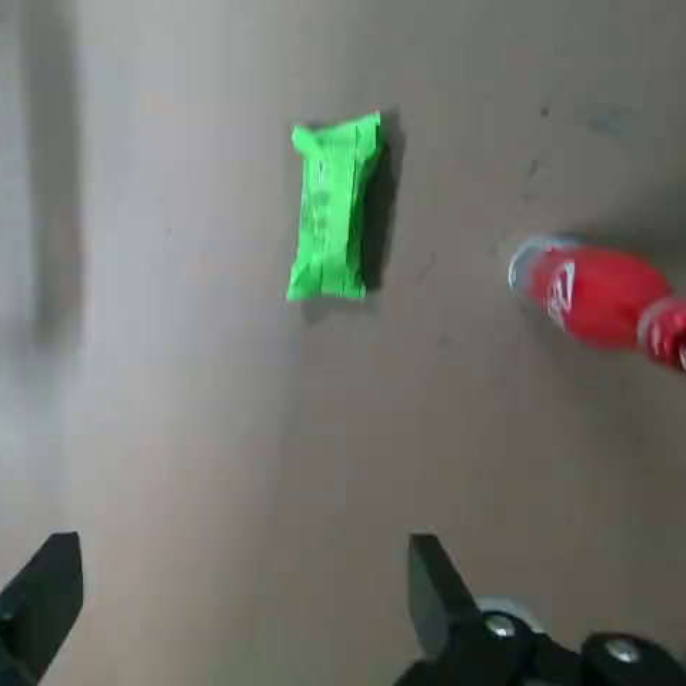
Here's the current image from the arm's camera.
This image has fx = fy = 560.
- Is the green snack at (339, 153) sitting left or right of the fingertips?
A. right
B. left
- A
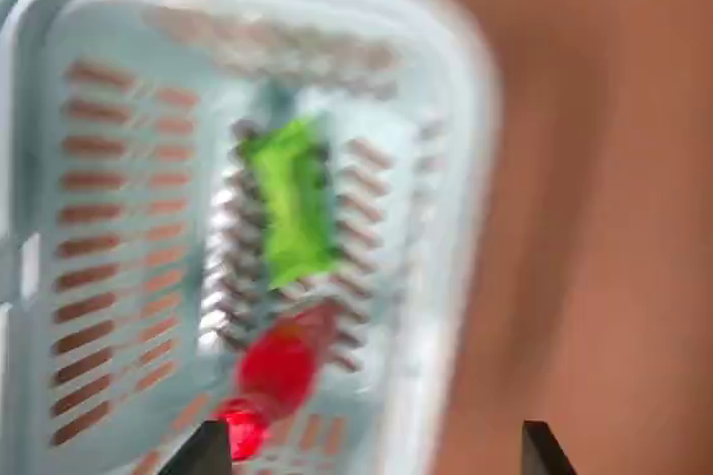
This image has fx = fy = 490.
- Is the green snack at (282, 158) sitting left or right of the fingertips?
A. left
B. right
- A
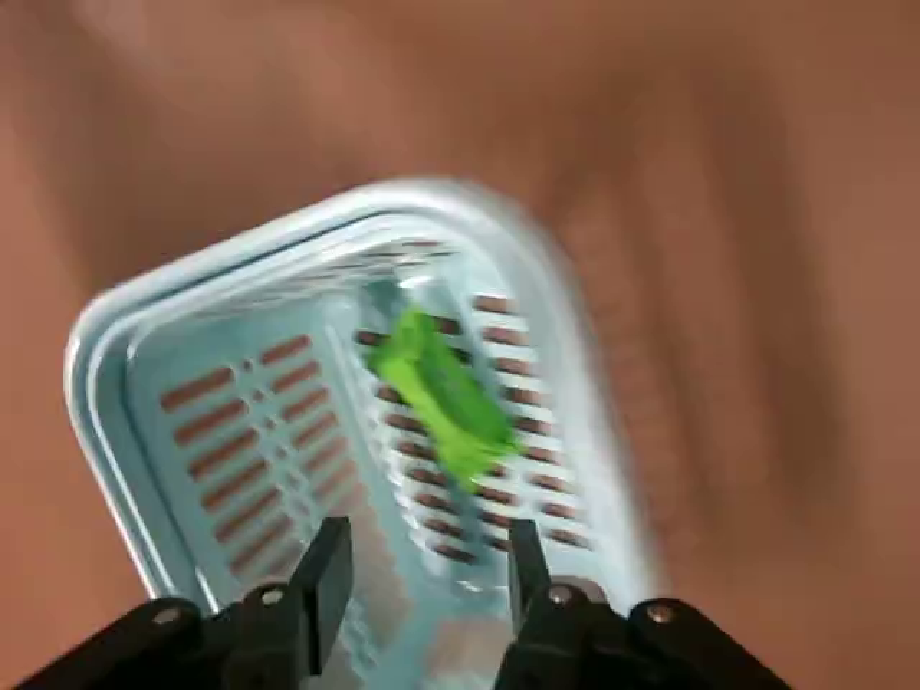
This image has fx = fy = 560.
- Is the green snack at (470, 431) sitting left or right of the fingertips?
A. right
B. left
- A
